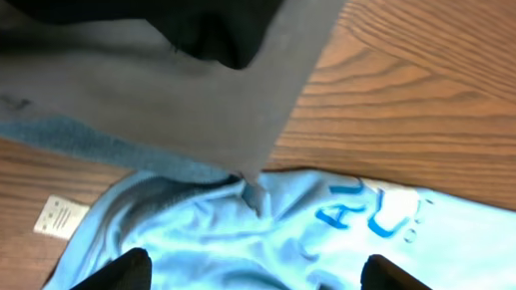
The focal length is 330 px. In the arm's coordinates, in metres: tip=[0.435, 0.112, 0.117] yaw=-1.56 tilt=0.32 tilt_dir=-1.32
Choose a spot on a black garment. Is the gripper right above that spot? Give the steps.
Black garment: at (210, 9)
Where the gripper would land: (213, 169)
Error right in the picture ≈ -0.005 m
Error up in the picture ≈ 0.070 m
Picture right, in the arm's axes = (cos(yaw), sin(yaw)) = (cos(-1.56), sin(-1.56)) = (0.011, -1.000)
Picture up, in the arm's axes = (-sin(yaw), cos(yaw)) = (1.000, 0.011)
Move = error right × picture right + error up × picture up = -0.005 × (0.011, -1.000) + 0.070 × (1.000, 0.011) = (0.070, 0.006) m
Target = tip + move = (0.435, 0.112) + (0.070, 0.006) = (0.505, 0.118) m
Distance to move = √(0.070² + 0.006²) = 0.070 m
Lined up (within 0.02 m)? 0.070 ≥ 0.02, so no
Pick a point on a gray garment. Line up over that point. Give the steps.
Gray garment: at (101, 72)
Where the gripper would land: (213, 169)
Error right in the picture ≈ -0.038 m
Error up in the picture ≈ 0.050 m
Picture right, in the arm's axes = (cos(yaw), sin(yaw)) = (cos(-1.56), sin(-1.56)) = (0.011, -1.000)
Picture up, in the arm's axes = (-sin(yaw), cos(yaw)) = (1.000, 0.011)
Move = error right × picture right + error up × picture up = -0.038 × (0.011, -1.000) + 0.050 × (1.000, 0.011) = (0.050, 0.039) m
Target = tip + move = (0.435, 0.112) + (0.050, 0.039) = (0.485, 0.151) m
Distance to move = √(0.050² + 0.039²) = 0.063 m
Lined up to begin with (within 0.02 m)? 0.063 ≥ 0.02, so no
